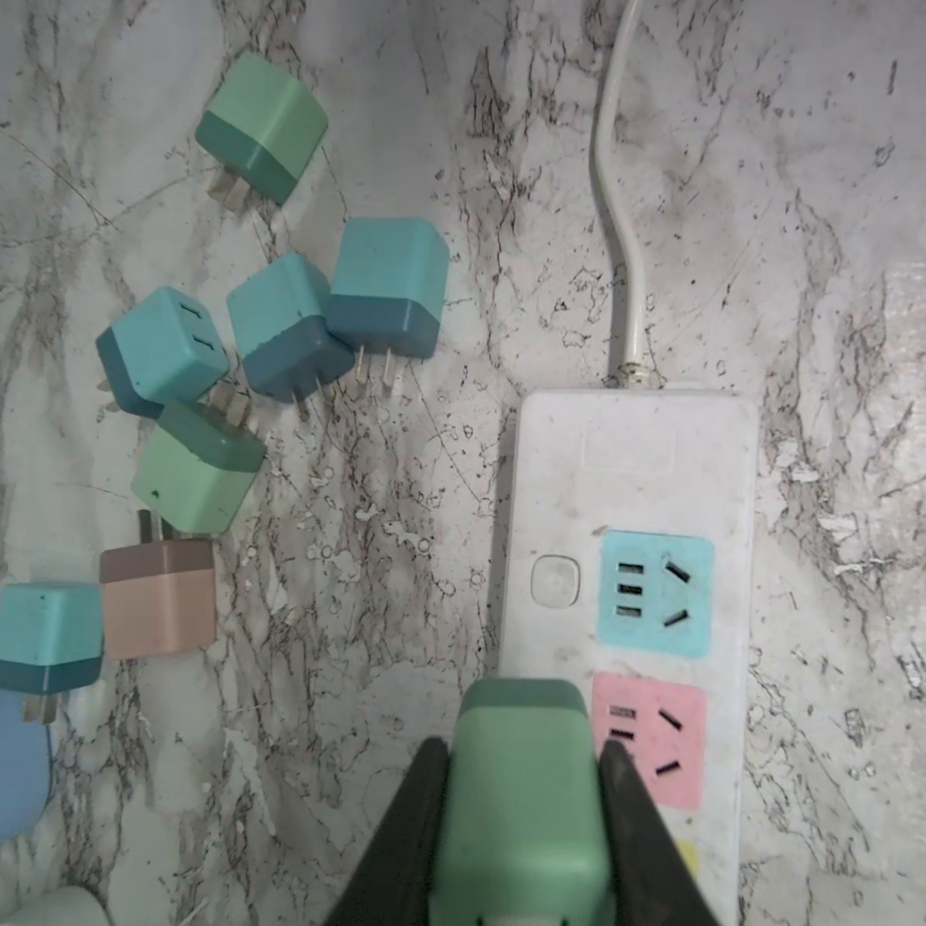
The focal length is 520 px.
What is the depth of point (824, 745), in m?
0.17
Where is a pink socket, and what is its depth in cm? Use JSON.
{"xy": [648, 741], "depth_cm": 15.9}
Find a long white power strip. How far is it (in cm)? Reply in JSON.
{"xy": [633, 473], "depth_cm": 16.8}
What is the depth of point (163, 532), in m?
0.23
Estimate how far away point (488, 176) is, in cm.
22.5
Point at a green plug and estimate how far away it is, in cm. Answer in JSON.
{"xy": [521, 801], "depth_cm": 7.8}
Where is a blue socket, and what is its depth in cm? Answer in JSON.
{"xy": [656, 593], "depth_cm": 16.3}
